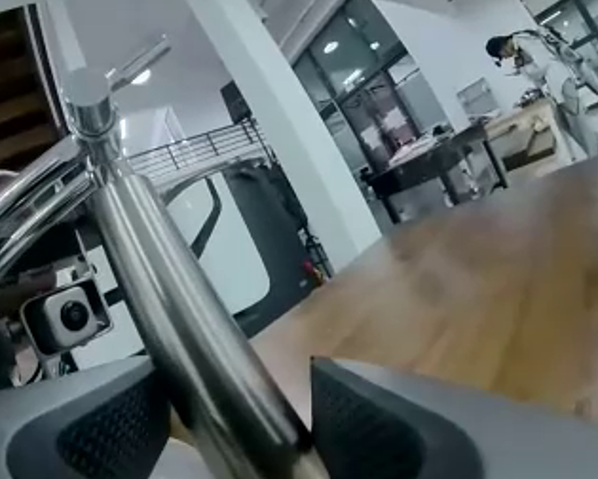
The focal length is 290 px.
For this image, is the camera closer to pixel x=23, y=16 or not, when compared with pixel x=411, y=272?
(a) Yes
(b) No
b

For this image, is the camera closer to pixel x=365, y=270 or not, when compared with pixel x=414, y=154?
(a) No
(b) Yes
b

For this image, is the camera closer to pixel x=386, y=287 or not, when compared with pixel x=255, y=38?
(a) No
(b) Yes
b

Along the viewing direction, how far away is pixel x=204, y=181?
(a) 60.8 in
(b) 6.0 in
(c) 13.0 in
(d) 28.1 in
a

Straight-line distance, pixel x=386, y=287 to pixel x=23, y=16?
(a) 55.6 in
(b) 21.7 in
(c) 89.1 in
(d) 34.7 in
c

